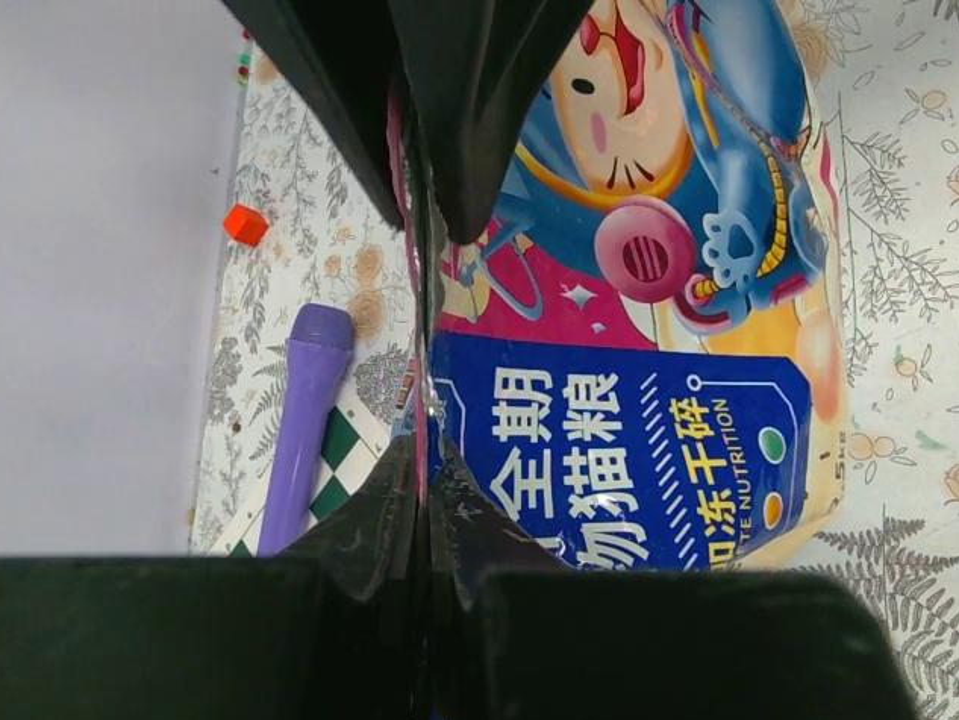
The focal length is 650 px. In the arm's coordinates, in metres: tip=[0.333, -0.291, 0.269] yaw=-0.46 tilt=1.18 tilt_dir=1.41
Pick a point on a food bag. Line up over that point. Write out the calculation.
Food bag: pixel (632, 379)
Spot straight below the gripper: (489, 461)
Gap right in the picture ≈ 0.028 m
Gap up in the picture ≈ 0.025 m
Picture right, in the arm's axes = (cos(yaw), sin(yaw)) = (cos(-0.46), sin(-0.46)) = (0.896, -0.444)
Picture up, in the arm's axes = (-sin(yaw), cos(yaw)) = (0.444, 0.896)
Move = gap right × picture right + gap up × picture up = 0.028 × (0.896, -0.444) + 0.025 × (0.444, 0.896) = (0.036, 0.010) m
Target = tip + move = (0.333, -0.291) + (0.036, 0.010) = (0.369, -0.281) m
Length of the move = √(0.036² + 0.010²) = 0.037 m
Lined up before moving (within 0.02 m)? 0.037 ≥ 0.02, so no
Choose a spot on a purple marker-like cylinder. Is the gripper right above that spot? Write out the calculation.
Purple marker-like cylinder: pixel (320, 341)
Spot straight below the gripper: (489, 461)
Gap right in the picture ≈ -0.243 m
Gap up in the picture ≈ 0.108 m
Picture right, in the arm's axes = (cos(yaw), sin(yaw)) = (cos(-0.46), sin(-0.46)) = (0.896, -0.444)
Picture up, in the arm's axes = (-sin(yaw), cos(yaw)) = (0.444, 0.896)
Move = gap right × picture right + gap up × picture up = -0.243 × (0.896, -0.444) + 0.108 × (0.444, 0.896) = (-0.170, 0.205) m
Target = tip + move = (0.333, -0.291) + (-0.170, 0.205) = (0.163, -0.086) m
Length of the move = √((-0.170)² + 0.205²) = 0.266 m
Lined up (within 0.02 m)? 0.266 ≥ 0.02, so no
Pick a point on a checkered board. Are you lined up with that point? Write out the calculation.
Checkered board: pixel (352, 450)
Spot straight below the gripper: (489, 461)
Gap right in the picture ≈ -0.246 m
Gap up in the picture ≈ 0.032 m
Picture right, in the arm's axes = (cos(yaw), sin(yaw)) = (cos(-0.46), sin(-0.46)) = (0.896, -0.444)
Picture up, in the arm's axes = (-sin(yaw), cos(yaw)) = (0.444, 0.896)
Move = gap right × picture right + gap up × picture up = -0.246 × (0.896, -0.444) + 0.032 × (0.444, 0.896) = (-0.206, 0.138) m
Target = tip + move = (0.333, -0.291) + (-0.206, 0.138) = (0.127, -0.153) m
Length of the move = √((-0.206)² + 0.138²) = 0.248 m
Lined up (within 0.02 m)? 0.248 ≥ 0.02, so no
